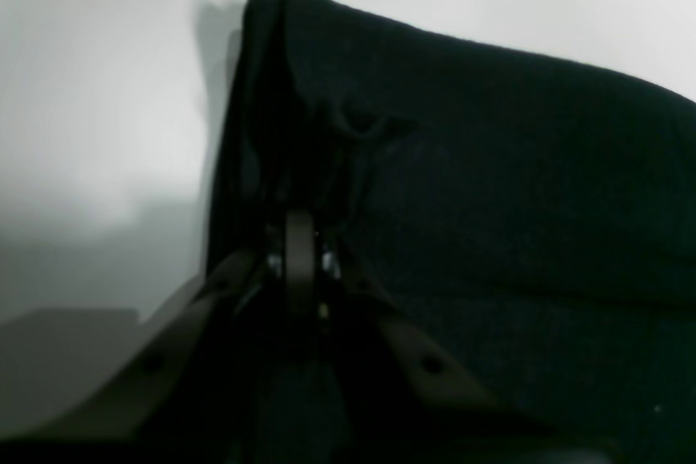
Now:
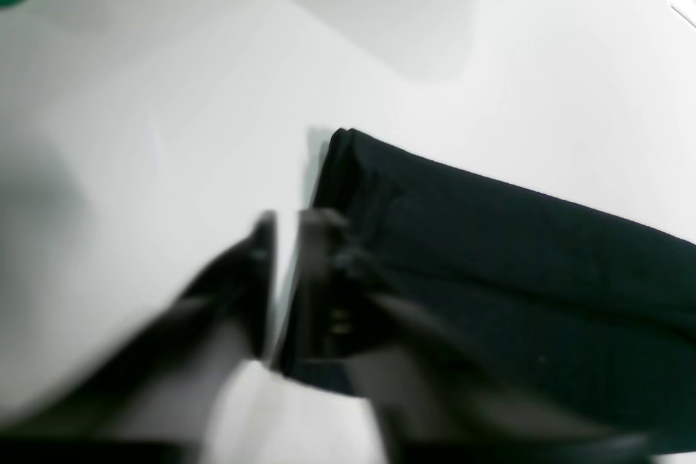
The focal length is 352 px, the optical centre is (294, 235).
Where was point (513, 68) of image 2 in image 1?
out of view
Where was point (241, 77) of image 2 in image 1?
out of view
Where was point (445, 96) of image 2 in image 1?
out of view
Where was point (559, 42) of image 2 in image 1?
out of view
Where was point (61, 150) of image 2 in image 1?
out of view
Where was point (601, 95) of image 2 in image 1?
out of view
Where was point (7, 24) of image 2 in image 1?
out of view
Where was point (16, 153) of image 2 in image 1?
out of view
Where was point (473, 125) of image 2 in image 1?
out of view
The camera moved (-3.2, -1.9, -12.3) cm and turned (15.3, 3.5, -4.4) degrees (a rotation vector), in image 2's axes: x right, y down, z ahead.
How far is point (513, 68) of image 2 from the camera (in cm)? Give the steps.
In image 1: out of view, so can't triangulate
Depth: about 31.4 cm
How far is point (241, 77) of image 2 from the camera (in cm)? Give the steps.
In image 1: out of view, so can't triangulate
Depth: about 27.8 cm
